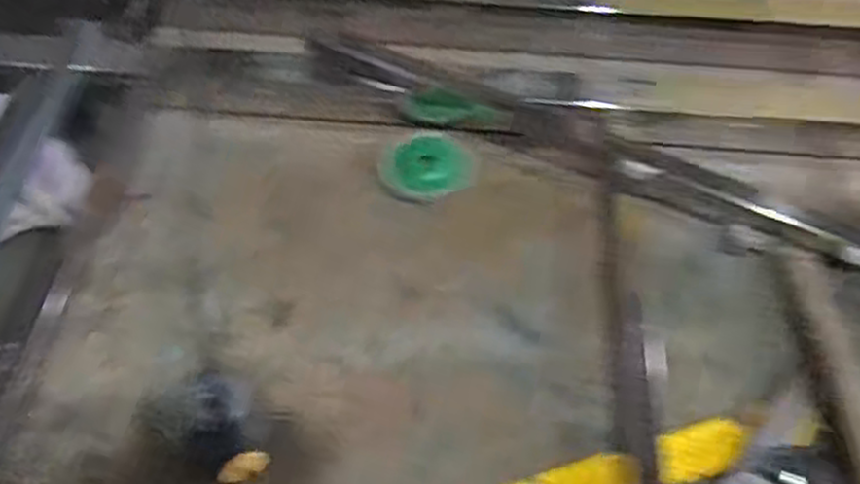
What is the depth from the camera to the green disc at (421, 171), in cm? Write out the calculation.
Opposite edges: (378, 166), (475, 166)
Actual size across the line of sight ≈ 10.3 cm
Apparent size = 475 − 378 = 97 px
Focal length ≈ 770 px
Distance = focal length × actual size ÷ apparent size = 770 × 10.3 ÷ 97 = 81.8 cm
